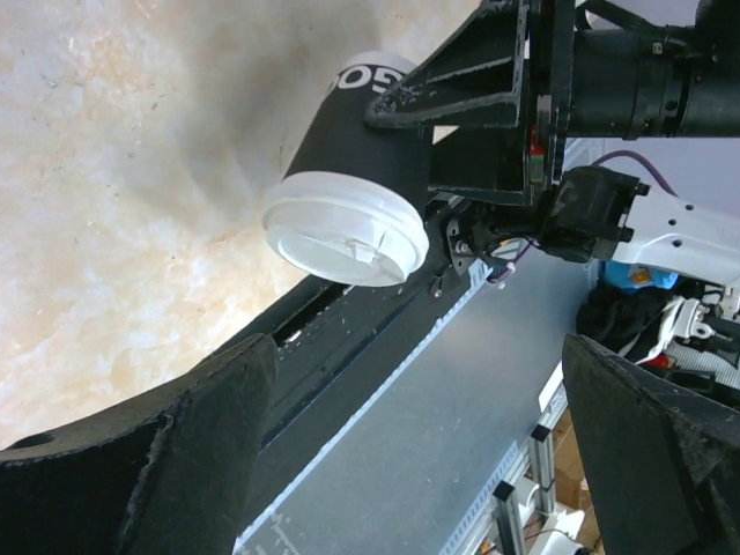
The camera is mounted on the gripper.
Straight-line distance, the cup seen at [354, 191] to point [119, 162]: 12.9 centimeters.
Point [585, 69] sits 24.4 centimeters from the camera.
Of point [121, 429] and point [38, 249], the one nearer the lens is point [121, 429].
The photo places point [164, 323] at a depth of 31.4 centimeters.
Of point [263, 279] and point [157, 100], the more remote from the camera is point [263, 279].
